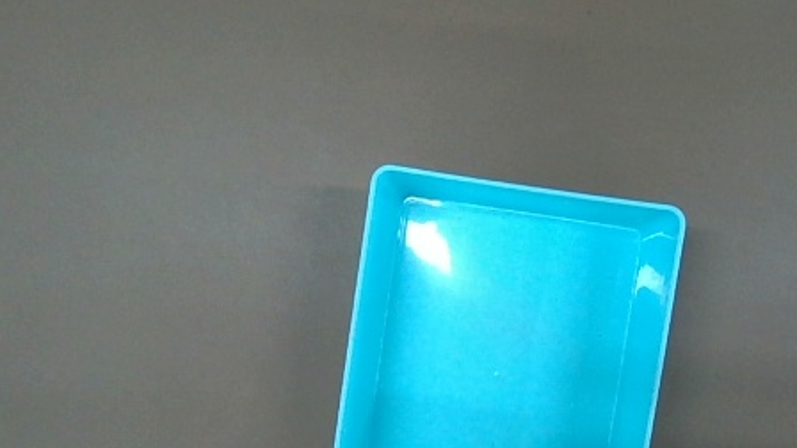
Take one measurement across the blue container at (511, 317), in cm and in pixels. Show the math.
True span ≈ 24.6 cm
Edges: (348, 367), (653, 411)
Span in pixels = √((653 − 348)² + (411 − 367)²) = 308 px
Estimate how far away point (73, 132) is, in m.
0.619
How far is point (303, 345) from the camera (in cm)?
63.1
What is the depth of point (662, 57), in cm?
61.5
